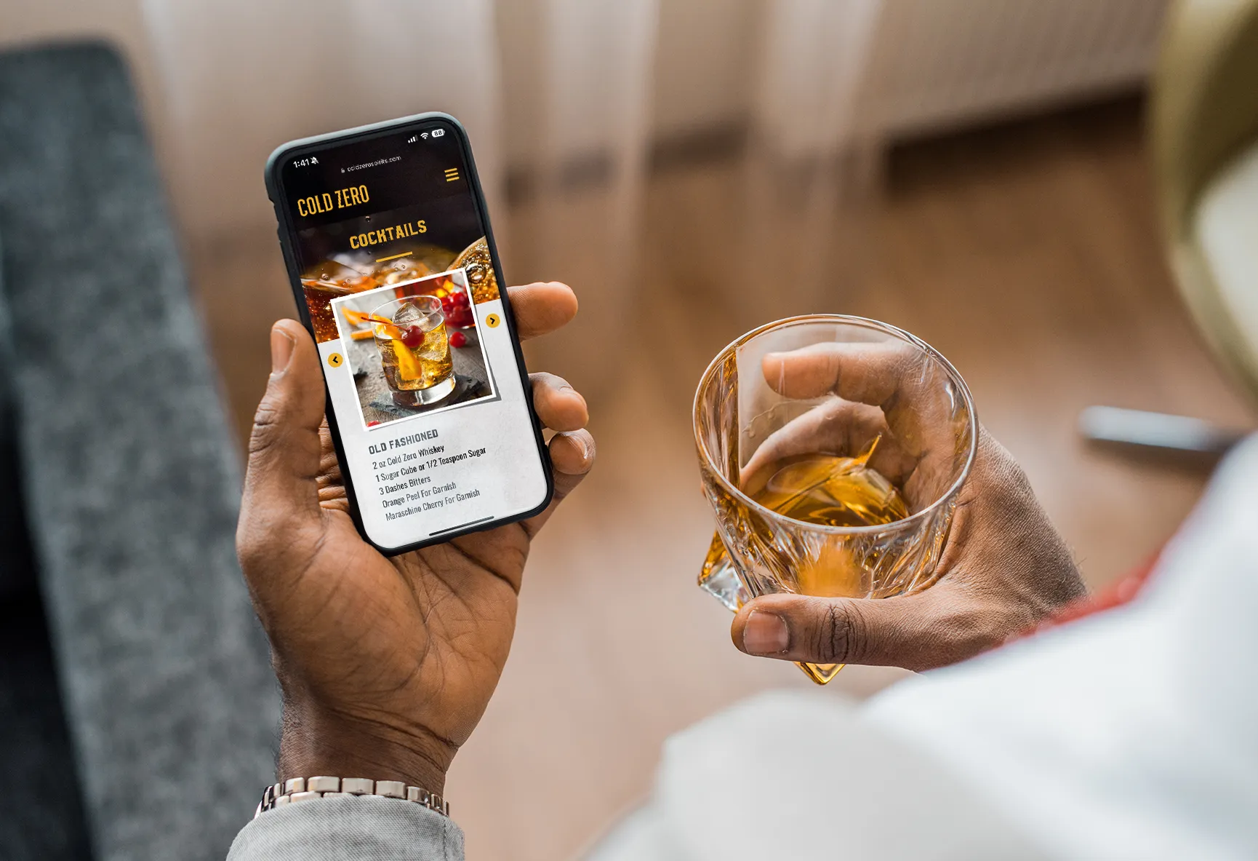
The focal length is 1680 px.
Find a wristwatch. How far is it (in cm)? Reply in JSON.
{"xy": [346, 790], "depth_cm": 56.7}
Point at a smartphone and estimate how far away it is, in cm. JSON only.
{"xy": [410, 329], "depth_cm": 58.5}
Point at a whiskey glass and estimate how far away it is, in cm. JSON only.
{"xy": [839, 436], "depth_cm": 57.6}
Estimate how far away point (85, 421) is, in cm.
73.2
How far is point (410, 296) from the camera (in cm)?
58.5
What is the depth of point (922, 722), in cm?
37.1
